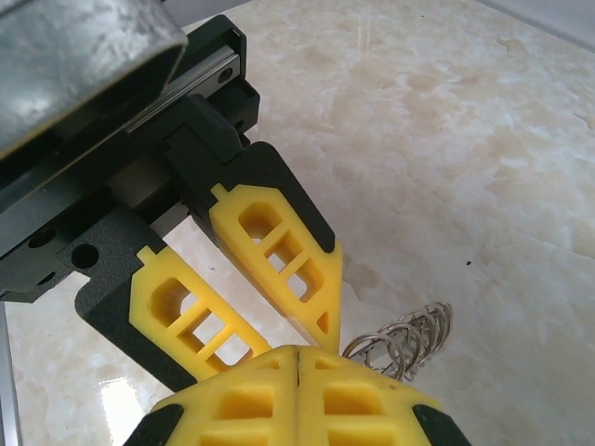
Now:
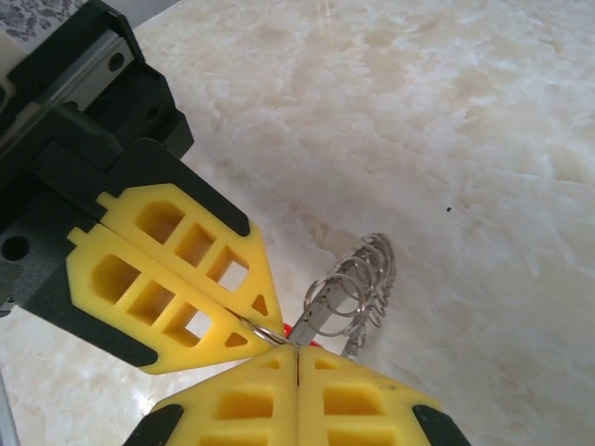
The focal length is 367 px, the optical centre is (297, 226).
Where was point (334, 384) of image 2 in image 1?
on the gripper
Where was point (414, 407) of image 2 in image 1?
on the gripper
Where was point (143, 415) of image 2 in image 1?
[145, 414]
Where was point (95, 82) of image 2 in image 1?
moved
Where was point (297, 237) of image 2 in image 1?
hidden
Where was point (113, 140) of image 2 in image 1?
moved
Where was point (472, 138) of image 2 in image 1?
[499, 198]
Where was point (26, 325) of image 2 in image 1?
[43, 304]
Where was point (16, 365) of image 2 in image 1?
[25, 342]
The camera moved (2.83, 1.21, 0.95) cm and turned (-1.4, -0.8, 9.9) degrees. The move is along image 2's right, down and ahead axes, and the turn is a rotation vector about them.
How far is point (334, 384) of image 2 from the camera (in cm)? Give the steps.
Match in image 1: it moves with the camera, so can't triangulate
Depth ≈ 7.1 cm
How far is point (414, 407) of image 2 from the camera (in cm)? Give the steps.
Match in image 1: it moves with the camera, so can't triangulate
Depth ≈ 6.2 cm
